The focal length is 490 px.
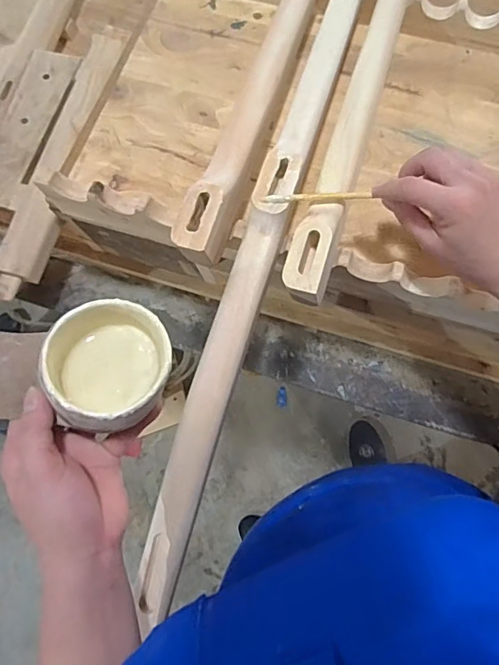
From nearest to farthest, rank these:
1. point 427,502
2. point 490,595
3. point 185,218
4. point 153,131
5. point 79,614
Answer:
point 490,595 → point 427,502 → point 79,614 → point 185,218 → point 153,131

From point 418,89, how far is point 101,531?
1.739ft

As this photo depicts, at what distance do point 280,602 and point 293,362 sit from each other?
405 millimetres

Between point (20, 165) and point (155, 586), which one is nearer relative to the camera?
point (155, 586)

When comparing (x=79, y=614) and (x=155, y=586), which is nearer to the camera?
(x=79, y=614)

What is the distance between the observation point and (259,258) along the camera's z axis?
41.6 centimetres

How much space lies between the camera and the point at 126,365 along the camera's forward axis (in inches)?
14.07

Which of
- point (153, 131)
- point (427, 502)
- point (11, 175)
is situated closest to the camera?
point (427, 502)

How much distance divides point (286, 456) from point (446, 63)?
3.435ft

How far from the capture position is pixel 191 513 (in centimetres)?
41.3

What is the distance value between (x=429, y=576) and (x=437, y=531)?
28 millimetres

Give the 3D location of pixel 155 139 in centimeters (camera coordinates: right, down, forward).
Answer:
(-10.4, -21.9, 54.1)

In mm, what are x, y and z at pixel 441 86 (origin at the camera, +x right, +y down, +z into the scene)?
(223, -287, 520)

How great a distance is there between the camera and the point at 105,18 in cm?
80.0

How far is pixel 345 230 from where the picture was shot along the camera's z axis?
19.26 inches

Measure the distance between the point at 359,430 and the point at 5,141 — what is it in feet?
3.415

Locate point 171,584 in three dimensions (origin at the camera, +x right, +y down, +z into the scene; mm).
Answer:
(-59, 197, 426)

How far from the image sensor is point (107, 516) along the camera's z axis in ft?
1.164

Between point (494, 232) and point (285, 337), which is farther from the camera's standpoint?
point (285, 337)

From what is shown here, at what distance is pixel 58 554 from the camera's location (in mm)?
327

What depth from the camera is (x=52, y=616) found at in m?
0.333

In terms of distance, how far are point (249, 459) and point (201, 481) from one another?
0.979 metres

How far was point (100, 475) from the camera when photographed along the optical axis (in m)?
0.373
